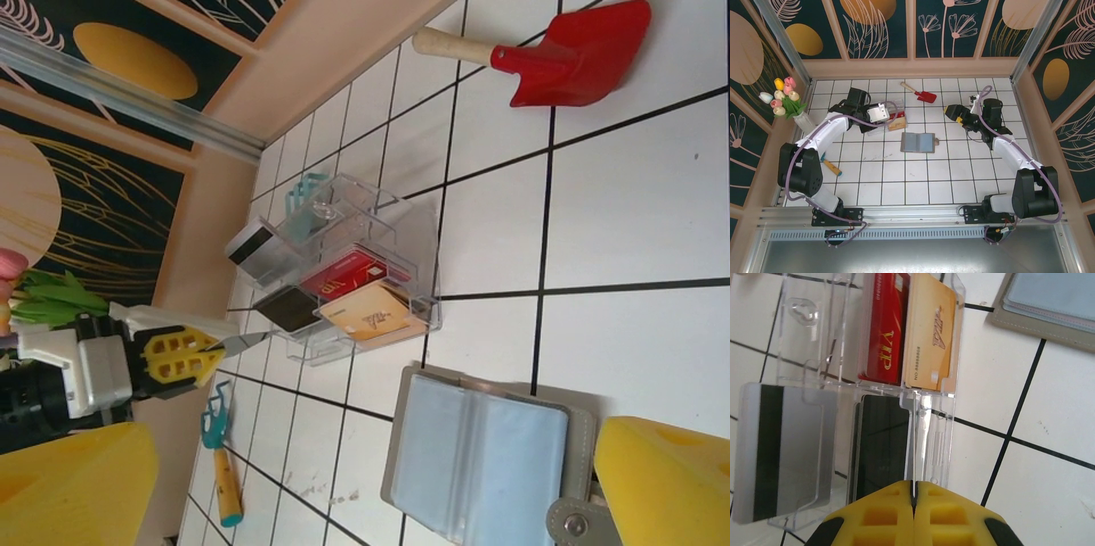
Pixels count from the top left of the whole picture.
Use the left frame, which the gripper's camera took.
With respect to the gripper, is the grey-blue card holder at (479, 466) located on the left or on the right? In the photo, the grey-blue card holder at (479, 466) is found to the right of the gripper.
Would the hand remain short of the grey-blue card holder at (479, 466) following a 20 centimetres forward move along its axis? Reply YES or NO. NO
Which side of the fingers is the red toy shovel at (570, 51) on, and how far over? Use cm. The left-right offset of the red toy shovel at (570, 51) with respect to the end effector is 13.4 centimetres to the right.
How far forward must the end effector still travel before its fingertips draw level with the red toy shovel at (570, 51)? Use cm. The along-axis distance from the fingertips to the red toy shovel at (570, 51) works out to 26.6 centimetres.
